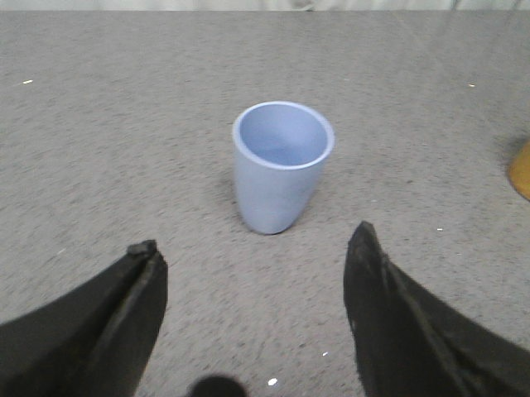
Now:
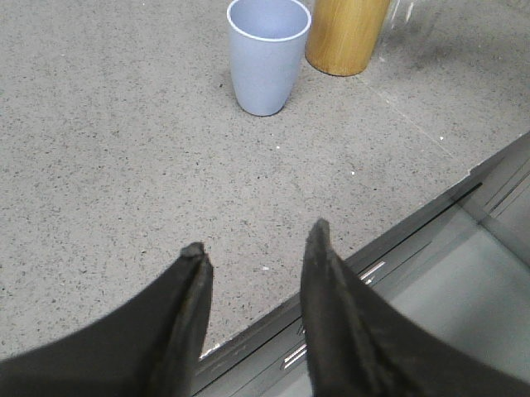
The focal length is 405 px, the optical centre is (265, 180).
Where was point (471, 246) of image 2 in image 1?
out of view
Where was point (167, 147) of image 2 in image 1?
[345, 232]
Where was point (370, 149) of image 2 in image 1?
out of view
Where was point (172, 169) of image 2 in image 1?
hidden
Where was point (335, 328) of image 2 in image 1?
on the gripper
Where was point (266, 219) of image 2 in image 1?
hidden
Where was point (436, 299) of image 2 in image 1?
out of view
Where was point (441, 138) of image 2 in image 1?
out of view
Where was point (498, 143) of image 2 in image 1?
out of view
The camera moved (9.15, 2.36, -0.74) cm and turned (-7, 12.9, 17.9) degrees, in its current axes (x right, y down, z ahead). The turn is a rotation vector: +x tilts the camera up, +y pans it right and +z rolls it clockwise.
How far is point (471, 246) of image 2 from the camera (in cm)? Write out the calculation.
In image 1: out of view, so can't triangulate
Estimated depth ≈ 143.8 cm
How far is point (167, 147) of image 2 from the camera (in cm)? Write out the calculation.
In image 1: (345, 232)
Lens distortion: small
Corrected for the turn = (345, 232) rotated by (7, -12.9, -17.9) degrees = (258, 170)
Shift in x = 258 - 167 = 91 px
Pixels from centre = 258 - 265 = -7 px
Depth = (focal length * move right - pixels from centre * move ahead) / shift = (405 * 9.15 - (-7) * (-0.74)) / 91 = (3705.75 - 5.18) / 91 = 3700.57 / 91 = 40.7 cm
